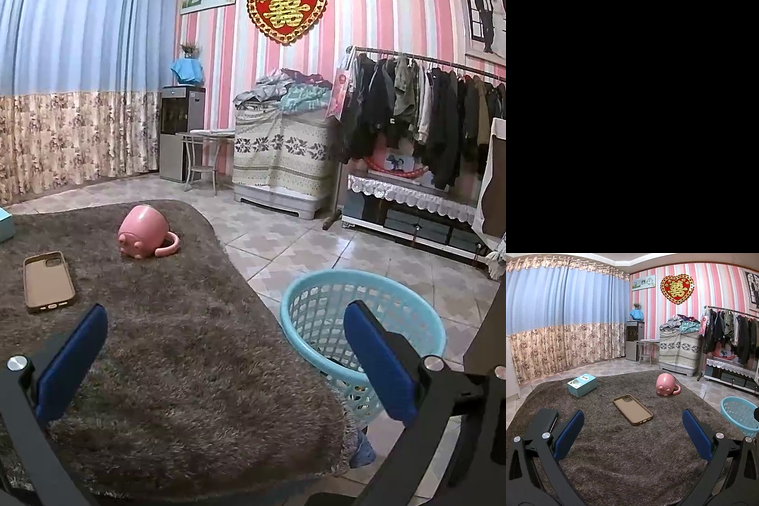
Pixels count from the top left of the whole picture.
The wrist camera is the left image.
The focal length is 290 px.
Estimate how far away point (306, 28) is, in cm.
209.9
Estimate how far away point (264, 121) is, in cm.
209.5
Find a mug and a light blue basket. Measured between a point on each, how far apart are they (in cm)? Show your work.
Mug: pixel (146, 234), depth ≈ 44.8 cm
Light blue basket: pixel (323, 322), depth ≈ 47.3 cm
Offset in the image plane ≈ 34.2 cm
Depth offset = 47.3 - 44.8 = 2.5 cm
Total distance = √(offset in the image plane² + depth offset²) = √(34.2² + 2.5²) = 34.3 cm
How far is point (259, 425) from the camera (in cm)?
20.1
